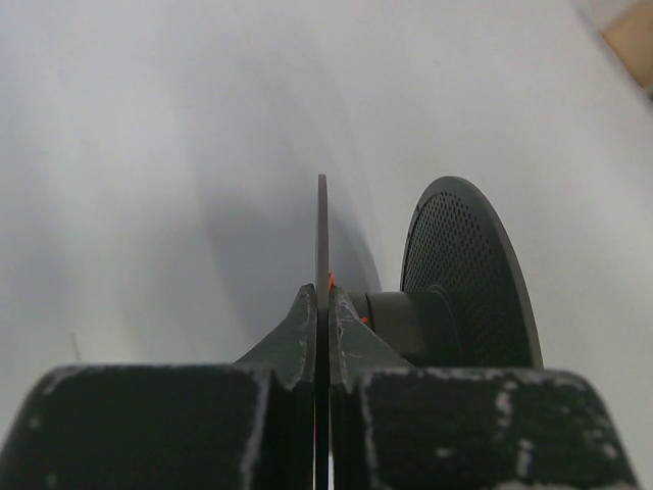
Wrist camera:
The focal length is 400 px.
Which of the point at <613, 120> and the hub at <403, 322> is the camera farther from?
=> the point at <613, 120>
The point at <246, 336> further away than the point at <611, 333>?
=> no
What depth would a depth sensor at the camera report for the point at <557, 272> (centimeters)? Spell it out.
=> thirty-six centimetres
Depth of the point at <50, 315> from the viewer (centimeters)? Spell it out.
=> twenty-seven centimetres
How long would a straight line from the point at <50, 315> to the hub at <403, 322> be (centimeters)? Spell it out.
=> twenty-four centimetres
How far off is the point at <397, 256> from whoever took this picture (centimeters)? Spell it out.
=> thirty-three centimetres
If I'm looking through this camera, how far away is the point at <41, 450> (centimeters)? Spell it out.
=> three centimetres
